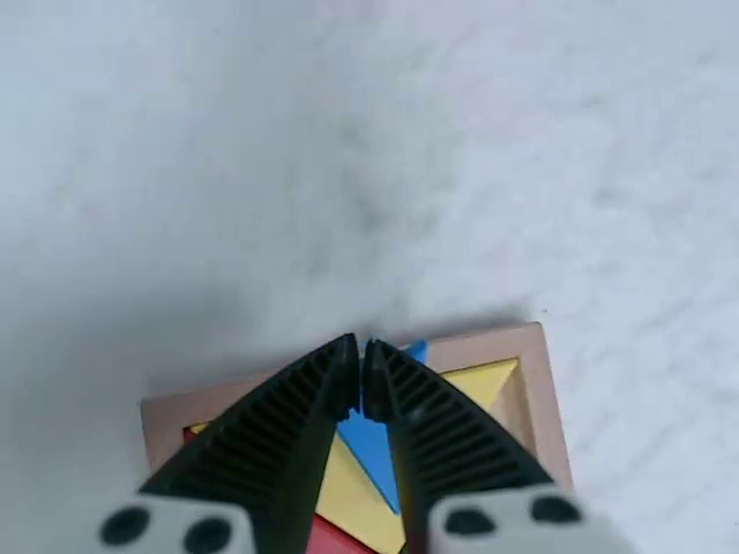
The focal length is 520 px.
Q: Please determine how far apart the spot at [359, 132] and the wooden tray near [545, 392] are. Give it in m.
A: About 0.098 m
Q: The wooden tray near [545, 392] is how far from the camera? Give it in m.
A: About 0.160 m
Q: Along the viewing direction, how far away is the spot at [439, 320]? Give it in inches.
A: About 6.4 in
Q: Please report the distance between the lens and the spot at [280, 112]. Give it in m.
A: About 0.155 m
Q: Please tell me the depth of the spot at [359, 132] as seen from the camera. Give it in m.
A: About 0.160 m
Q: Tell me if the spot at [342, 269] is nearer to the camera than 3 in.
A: No
